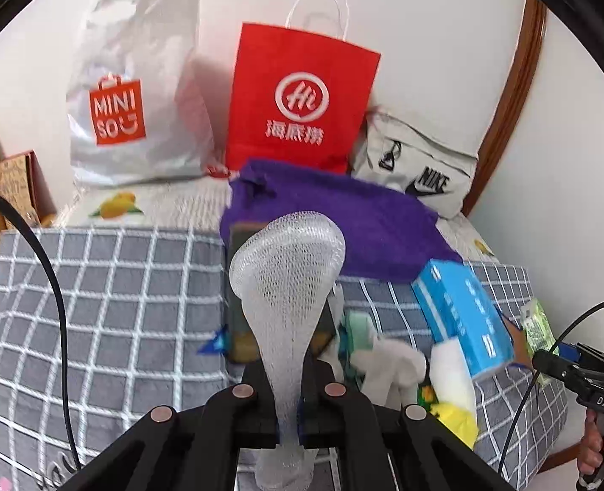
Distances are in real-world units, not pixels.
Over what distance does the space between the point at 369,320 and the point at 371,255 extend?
0.091 meters

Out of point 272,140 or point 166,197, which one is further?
point 272,140

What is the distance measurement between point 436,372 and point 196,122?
1.429 feet

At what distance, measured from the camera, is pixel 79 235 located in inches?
8.89

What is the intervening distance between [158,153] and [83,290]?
0.219 m

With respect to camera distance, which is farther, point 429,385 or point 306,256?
point 429,385

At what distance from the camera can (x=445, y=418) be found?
0.153 meters

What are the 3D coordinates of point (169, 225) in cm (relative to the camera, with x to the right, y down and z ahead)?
(-17.1, -3.0, 30.8)

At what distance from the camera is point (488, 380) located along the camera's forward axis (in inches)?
9.53

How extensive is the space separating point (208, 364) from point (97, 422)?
114mm

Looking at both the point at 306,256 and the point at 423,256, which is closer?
the point at 306,256

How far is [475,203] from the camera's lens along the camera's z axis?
71.9cm

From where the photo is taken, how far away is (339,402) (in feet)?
0.216

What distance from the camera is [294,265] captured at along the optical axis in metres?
0.101

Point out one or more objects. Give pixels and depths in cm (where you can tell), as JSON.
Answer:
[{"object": "white foam net sleeve", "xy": [290, 284]}, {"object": "Miniso bag", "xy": [133, 101], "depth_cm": 24.6}]

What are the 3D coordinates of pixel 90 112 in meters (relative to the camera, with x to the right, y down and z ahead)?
(-0.286, -0.198, 0.236)

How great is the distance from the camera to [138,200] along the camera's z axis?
32.9 cm

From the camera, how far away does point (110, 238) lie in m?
0.240
